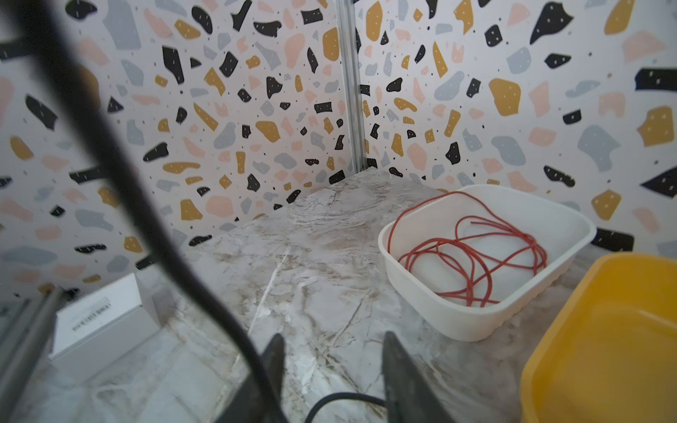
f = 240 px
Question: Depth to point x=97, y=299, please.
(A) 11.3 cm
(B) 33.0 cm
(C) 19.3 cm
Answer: (B)

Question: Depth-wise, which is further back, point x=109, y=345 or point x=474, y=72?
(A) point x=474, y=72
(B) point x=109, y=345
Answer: (A)

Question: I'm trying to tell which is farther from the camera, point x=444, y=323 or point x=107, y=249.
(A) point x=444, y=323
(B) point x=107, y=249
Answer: (B)

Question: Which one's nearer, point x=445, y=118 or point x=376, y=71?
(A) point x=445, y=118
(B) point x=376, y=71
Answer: (A)

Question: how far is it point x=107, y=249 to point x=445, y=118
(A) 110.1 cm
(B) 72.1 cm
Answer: (B)

